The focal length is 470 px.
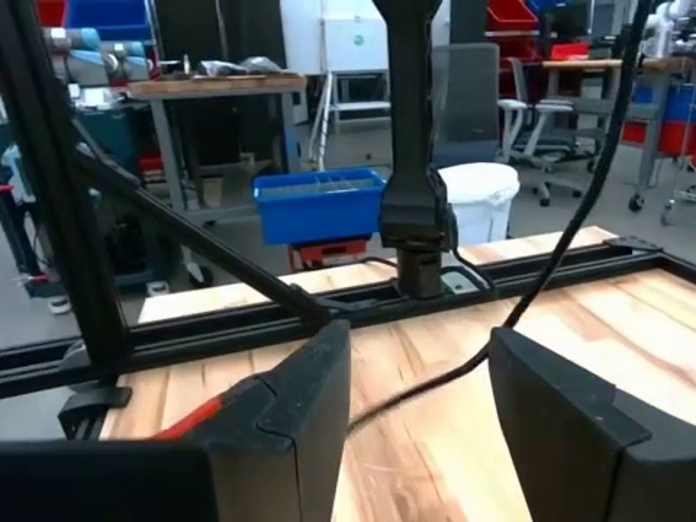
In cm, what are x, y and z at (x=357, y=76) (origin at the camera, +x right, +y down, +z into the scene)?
(10.3, -188.6, 479.2)

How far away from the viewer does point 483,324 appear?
0.545 metres

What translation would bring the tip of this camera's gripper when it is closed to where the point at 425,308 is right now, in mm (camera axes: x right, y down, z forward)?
(79, 39, 466)

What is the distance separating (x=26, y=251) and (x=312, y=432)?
2.552 metres

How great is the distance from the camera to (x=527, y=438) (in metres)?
0.082

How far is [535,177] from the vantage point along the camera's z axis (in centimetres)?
359.7

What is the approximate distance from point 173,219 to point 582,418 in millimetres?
459

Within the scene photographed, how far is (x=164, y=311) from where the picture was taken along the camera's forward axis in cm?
62.6

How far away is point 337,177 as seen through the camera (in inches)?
86.54

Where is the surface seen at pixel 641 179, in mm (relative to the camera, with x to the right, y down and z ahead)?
(2026, -566, 3091)

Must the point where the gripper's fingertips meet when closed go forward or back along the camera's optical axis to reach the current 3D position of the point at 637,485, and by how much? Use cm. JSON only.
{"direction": "back", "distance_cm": 5.5}

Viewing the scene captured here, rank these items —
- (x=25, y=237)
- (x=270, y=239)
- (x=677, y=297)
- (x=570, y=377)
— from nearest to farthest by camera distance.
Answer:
(x=570, y=377) < (x=677, y=297) < (x=270, y=239) < (x=25, y=237)

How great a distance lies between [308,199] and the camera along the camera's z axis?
1.932 meters

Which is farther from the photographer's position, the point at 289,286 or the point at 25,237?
the point at 25,237

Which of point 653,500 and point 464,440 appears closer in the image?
point 653,500

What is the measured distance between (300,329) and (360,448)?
0.186m

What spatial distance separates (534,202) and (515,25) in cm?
190.3

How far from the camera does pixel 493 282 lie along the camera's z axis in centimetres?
61.0

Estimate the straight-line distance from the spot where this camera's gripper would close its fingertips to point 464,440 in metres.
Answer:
0.317

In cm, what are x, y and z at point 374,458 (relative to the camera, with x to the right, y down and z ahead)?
(2.2, 16.0, 37.5)

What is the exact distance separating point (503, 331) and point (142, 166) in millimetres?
2642

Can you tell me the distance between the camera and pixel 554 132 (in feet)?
11.262

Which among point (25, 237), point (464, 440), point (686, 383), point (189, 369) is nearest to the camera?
point (464, 440)

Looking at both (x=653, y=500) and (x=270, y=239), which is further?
(x=270, y=239)

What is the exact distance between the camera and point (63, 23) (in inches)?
138.82

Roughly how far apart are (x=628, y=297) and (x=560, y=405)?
23.63 inches

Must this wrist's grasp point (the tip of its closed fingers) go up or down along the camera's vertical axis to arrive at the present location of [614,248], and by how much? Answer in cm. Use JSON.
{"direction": "up", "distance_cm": 3.8}
